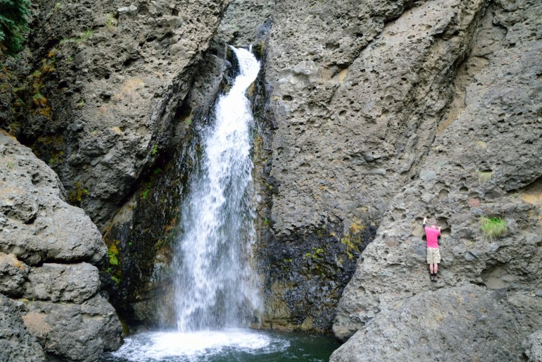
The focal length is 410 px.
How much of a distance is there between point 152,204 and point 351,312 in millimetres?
4938

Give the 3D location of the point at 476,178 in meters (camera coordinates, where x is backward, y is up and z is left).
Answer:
(-6.91, 0.05, -3.50)

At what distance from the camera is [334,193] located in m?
8.64

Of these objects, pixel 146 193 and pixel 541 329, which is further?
pixel 146 193

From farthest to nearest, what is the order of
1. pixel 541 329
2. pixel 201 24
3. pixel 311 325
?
1. pixel 201 24
2. pixel 311 325
3. pixel 541 329

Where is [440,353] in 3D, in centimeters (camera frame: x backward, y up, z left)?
(-533, -227, -223)

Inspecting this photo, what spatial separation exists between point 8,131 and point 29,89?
2.16 m

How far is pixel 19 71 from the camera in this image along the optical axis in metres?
9.62

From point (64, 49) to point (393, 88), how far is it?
24.5 ft

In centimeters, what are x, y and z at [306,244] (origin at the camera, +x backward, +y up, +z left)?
(-867, -135, -77)

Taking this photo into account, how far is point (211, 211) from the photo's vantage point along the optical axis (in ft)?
30.8

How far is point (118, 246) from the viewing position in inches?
345

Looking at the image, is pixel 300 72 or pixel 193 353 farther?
pixel 300 72

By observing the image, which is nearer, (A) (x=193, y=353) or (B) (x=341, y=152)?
(A) (x=193, y=353)

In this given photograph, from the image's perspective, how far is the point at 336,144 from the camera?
884cm

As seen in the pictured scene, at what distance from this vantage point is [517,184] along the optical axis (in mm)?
6630

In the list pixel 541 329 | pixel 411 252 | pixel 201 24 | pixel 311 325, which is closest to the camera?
pixel 541 329

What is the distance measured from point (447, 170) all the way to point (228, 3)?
22.9 feet

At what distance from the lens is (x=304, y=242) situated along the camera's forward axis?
8.69 meters

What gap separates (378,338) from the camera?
18.7ft

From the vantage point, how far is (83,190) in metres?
8.65

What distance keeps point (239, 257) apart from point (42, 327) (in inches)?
166

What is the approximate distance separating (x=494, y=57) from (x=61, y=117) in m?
9.30
